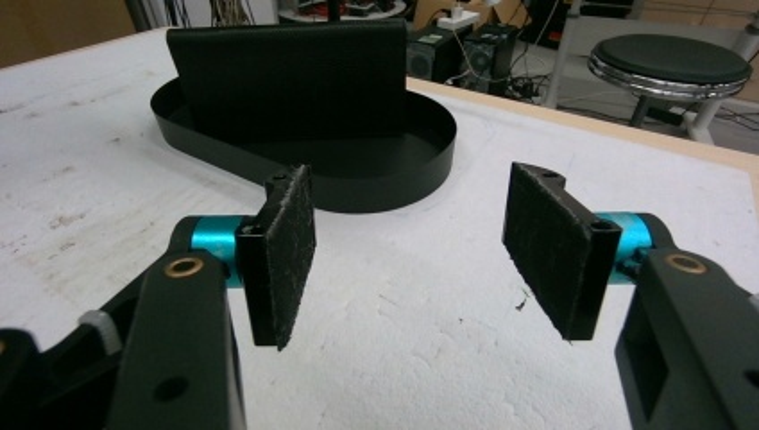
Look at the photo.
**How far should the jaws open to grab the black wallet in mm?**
about 93 mm

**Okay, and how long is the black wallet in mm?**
about 184 mm

